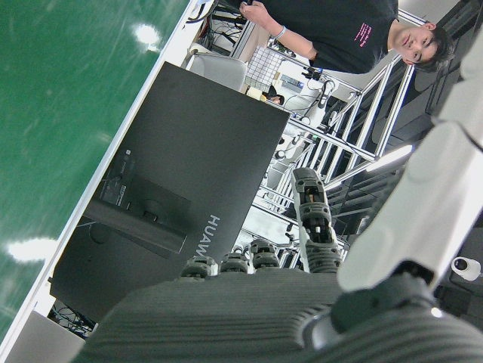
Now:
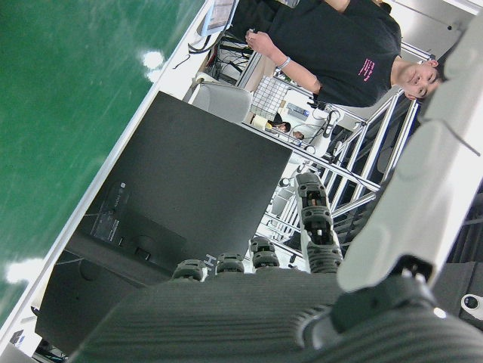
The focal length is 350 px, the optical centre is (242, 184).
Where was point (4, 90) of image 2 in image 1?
[62, 40]
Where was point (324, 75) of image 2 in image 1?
[319, 41]
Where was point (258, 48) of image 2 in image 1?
[253, 19]
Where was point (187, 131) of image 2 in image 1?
[188, 97]
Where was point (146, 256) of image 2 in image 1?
[153, 218]
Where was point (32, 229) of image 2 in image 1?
[71, 172]
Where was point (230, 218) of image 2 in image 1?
[232, 180]
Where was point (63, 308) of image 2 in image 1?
[76, 271]
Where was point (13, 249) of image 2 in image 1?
[58, 188]
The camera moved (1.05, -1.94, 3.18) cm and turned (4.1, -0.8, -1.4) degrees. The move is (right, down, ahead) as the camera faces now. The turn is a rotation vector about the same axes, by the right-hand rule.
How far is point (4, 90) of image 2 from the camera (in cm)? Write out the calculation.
In image 1: (62, 40)
Lens distortion: small
Corrected for the turn = (62, 40) rotated by (-4.1, 0.8, 1.4) degrees = (76, 65)
Parallax in x = 76 - 4 = 72 px
Pixels from centre = 76 - 242 = -166 px
Depth = (focal length * move right - pixels from centre * move ahead) / parallax = (350 * 1.05 - (-166) * 3.18) / 72 = (367.5 - (-527.88)) / 72 = 895.38 / 72 = 12.4 cm
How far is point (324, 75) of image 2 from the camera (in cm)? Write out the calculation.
In image 1: (319, 41)
Lens distortion: small
Corrected for the turn = (319, 41) rotated by (-4.1, 0.8, 1.4) degrees = (325, 71)
Parallax in y = 71 - 75 = -4 px, too small to triangulate
Depth ~ 163.9 cm
